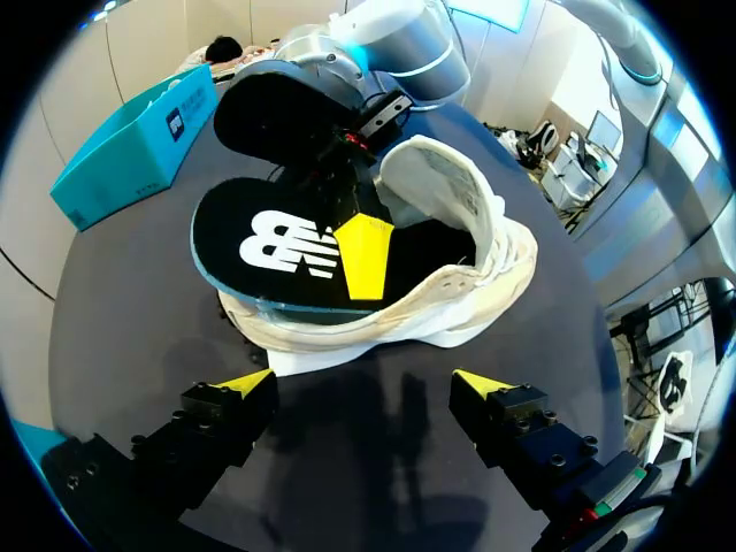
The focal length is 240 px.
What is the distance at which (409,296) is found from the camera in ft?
0.389

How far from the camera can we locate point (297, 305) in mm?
92

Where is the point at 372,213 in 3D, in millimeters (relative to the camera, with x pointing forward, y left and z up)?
(114, -3, 33)

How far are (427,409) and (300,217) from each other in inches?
7.01

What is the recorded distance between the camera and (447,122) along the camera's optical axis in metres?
0.420

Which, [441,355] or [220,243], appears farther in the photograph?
[441,355]

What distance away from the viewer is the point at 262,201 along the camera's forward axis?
9.8cm

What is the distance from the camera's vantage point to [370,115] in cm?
11.9

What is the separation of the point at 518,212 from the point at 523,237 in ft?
0.522

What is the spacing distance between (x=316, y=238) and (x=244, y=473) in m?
0.202

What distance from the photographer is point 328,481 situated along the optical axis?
0.147 metres

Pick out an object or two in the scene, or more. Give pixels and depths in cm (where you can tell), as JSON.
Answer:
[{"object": "black insole", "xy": [293, 247], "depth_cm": 10.1}, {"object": "beige shoe", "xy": [461, 230]}]

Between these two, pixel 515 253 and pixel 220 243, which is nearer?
pixel 220 243

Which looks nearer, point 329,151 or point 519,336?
point 329,151

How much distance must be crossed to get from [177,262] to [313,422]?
22.9 cm

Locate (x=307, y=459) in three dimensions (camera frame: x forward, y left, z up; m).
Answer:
(0.155, 0.047, -0.144)

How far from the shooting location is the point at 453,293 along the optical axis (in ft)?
0.424

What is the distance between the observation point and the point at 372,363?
7.79 inches
